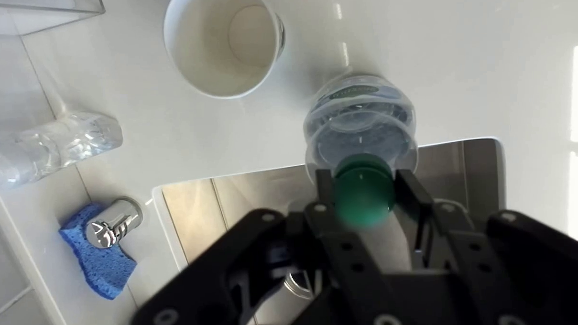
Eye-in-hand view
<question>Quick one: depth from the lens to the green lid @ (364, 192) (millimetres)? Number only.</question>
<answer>168</answer>
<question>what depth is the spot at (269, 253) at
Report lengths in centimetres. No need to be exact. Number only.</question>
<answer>11</answer>
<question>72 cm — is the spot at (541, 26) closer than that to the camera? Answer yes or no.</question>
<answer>Yes.</answer>
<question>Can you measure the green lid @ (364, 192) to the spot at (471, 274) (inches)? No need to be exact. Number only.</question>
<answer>3</answer>
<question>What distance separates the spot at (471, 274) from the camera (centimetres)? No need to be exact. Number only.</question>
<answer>8</answer>
